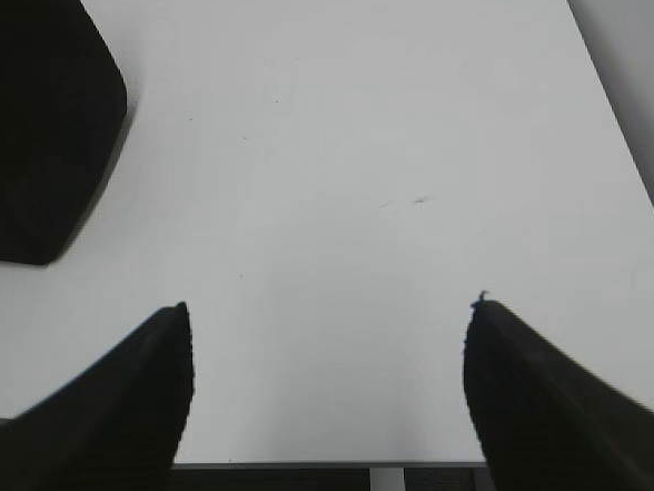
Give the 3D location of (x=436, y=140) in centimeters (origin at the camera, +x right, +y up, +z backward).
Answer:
(8.4, 8.0, -41.6)

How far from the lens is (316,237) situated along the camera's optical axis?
0.367 meters

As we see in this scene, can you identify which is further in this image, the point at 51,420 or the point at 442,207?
the point at 442,207

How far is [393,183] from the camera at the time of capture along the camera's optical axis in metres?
0.393

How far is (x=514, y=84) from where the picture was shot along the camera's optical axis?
0.450 metres

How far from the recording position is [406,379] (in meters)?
0.321

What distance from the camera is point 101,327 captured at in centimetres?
33.0

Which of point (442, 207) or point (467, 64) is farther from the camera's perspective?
point (467, 64)

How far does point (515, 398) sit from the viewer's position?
0.095 m

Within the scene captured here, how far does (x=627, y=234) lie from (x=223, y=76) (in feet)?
1.069

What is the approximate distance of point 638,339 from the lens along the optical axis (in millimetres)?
340

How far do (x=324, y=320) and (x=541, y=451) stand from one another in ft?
0.836

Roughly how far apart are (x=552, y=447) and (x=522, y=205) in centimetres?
33.0

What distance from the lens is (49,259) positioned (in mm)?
345

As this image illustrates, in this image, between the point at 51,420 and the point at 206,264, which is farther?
the point at 206,264

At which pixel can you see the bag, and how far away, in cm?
(40,121), 31.1 cm

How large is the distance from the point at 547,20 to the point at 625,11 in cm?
6.7

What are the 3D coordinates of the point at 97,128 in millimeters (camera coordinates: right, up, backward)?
(-152, 78, -366)
